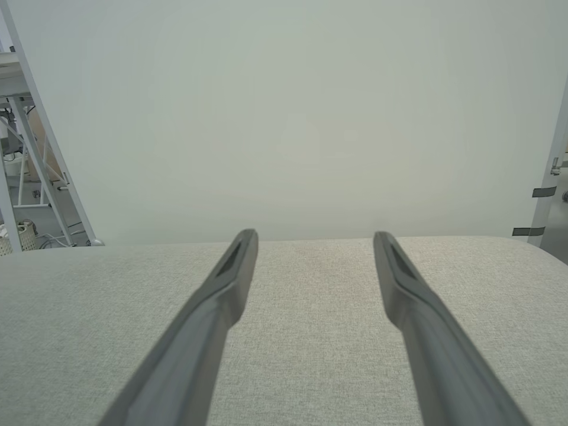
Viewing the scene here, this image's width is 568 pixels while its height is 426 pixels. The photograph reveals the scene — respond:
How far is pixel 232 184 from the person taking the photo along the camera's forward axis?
728 millimetres

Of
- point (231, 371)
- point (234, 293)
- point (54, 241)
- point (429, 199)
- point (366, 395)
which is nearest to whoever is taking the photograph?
point (234, 293)

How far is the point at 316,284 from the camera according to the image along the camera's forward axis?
0.382m

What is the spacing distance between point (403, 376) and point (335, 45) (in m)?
0.551

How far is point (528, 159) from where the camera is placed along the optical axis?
54.1 centimetres

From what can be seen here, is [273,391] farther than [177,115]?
No

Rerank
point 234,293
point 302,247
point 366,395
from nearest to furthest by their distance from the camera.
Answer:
1. point 234,293
2. point 366,395
3. point 302,247

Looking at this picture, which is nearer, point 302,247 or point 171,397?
point 171,397

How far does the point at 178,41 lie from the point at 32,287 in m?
0.522

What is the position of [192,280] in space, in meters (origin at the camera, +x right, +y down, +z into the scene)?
(-0.129, 0.096, 0.421)

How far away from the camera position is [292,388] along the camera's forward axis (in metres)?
0.253

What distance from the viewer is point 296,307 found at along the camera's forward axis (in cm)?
34.3

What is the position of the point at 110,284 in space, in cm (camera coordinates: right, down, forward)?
(-25.3, 10.4, 43.7)

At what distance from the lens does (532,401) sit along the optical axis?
212mm

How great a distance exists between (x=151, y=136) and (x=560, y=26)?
2.808ft

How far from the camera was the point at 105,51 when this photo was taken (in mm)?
659

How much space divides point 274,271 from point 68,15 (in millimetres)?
729

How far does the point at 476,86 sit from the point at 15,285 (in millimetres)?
860

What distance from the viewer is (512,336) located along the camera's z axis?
27.1 centimetres

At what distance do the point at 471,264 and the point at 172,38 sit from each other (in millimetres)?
699

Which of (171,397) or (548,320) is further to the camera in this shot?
(548,320)

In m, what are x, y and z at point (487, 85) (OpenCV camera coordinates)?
(0.379, -0.239, 0.506)

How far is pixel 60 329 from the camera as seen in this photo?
1.162 feet
